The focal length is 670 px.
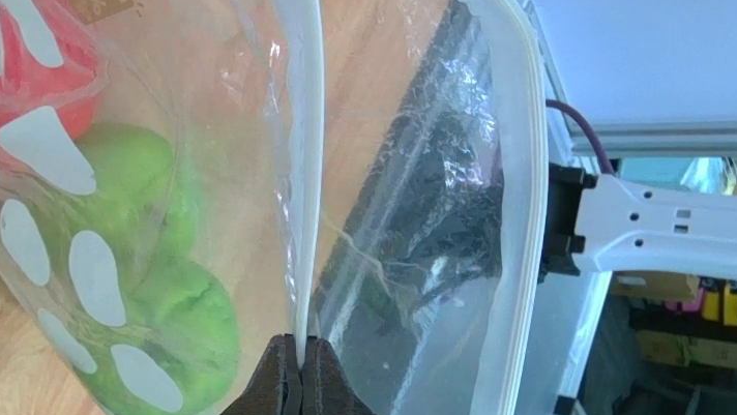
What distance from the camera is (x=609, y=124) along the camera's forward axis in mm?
904

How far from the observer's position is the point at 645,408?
3292 millimetres

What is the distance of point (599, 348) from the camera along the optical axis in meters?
3.785

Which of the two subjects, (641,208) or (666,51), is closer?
(641,208)

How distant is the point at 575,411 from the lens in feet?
3.074

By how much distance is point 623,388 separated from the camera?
12.199ft

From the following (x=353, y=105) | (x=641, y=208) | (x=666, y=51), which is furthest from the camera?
(x=666, y=51)

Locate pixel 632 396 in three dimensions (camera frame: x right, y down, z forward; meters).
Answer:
(1.288, 0.932, 3.337)

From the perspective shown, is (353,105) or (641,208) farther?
(353,105)

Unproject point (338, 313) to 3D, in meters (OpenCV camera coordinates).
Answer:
(-0.024, 0.083, 0.524)

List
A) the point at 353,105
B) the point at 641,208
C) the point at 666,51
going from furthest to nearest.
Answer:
1. the point at 666,51
2. the point at 353,105
3. the point at 641,208

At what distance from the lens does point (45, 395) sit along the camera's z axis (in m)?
0.322

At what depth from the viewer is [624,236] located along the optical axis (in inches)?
18.49

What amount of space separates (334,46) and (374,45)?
48 millimetres

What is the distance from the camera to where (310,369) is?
120 millimetres

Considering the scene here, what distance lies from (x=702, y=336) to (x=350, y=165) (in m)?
4.165

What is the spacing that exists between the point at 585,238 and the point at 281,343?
0.384 meters

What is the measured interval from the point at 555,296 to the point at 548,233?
0.445 metres

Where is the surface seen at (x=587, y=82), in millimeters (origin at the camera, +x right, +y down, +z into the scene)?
(262, -149, 857)

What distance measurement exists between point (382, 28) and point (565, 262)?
9.04 inches

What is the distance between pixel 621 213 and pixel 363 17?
0.238 metres

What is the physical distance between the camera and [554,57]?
83.7cm
